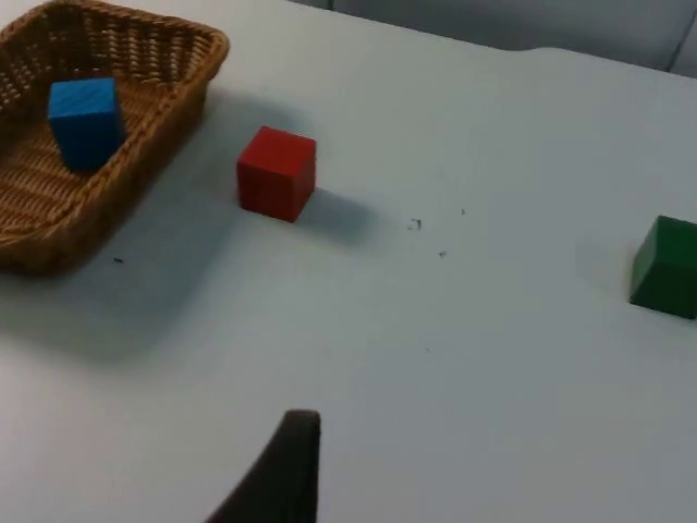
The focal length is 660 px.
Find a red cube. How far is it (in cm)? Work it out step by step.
Pixel: (277, 173)
Endpoints: (264, 214), (287, 132)
Apparent size = sqrt((287 - 264)**2 + (214 - 132)**2) = 85 px
Actual size ~ 6.8 cm
Depth = focal length * actual size / apparent size = 660 * 6.8 / 85 = 52.8 cm
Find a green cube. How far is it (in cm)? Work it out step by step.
Pixel: (667, 266)
Endpoints: (663, 216), (663, 312)
Apparent size = 312 - 216 = 96 px
Actual size ~ 7.1 cm
Depth = focal length * actual size / apparent size = 660 * 7.1 / 96 = 48.8 cm
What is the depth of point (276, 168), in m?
0.51
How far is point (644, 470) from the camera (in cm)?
41.4
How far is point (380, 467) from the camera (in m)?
0.41
